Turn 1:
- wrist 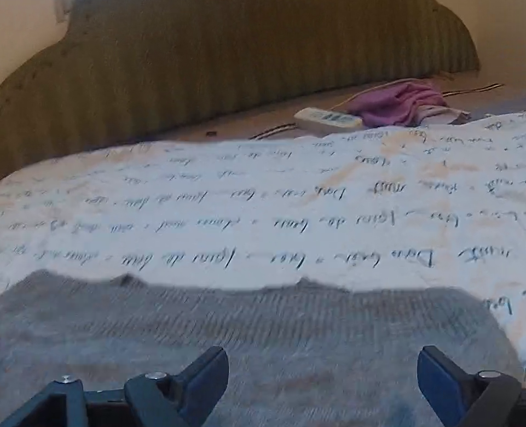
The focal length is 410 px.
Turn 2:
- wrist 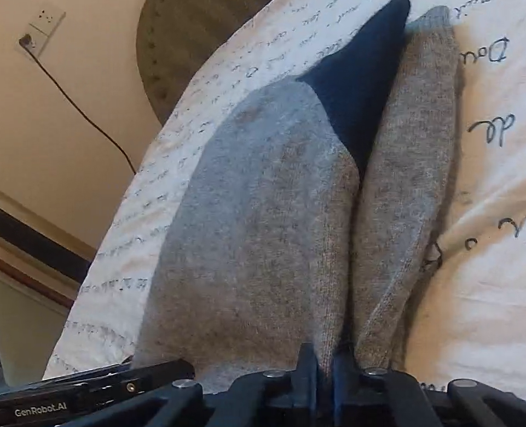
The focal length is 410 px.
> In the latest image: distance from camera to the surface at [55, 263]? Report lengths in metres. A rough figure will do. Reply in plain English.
I'd estimate 1.03 meters.
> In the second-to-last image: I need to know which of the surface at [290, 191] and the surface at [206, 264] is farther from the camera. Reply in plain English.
Probably the surface at [290, 191].
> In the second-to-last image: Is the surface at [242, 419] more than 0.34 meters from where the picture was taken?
No.
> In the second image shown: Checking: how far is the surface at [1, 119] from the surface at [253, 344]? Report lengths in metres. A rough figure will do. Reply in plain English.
roughly 1.16 meters
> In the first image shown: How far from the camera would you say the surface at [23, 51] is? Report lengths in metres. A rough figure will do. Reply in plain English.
Roughly 0.88 meters.
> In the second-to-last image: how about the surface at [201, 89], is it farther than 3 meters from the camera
No.
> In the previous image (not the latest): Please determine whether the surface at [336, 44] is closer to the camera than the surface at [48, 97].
No.
